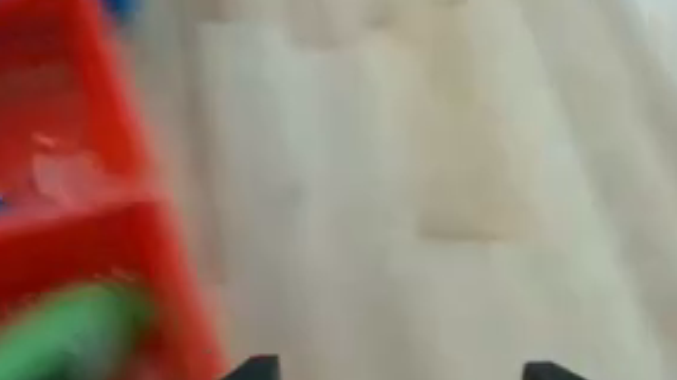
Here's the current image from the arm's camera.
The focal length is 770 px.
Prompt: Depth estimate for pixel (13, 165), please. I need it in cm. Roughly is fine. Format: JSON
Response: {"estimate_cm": 35}

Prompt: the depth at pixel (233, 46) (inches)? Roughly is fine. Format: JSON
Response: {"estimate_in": 17}

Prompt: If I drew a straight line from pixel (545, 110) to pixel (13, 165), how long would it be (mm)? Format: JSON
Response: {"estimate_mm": 265}

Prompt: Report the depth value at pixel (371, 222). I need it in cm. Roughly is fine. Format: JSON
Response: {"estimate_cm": 36}

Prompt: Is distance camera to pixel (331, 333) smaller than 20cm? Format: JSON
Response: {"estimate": false}

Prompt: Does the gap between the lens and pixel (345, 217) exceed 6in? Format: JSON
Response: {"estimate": true}

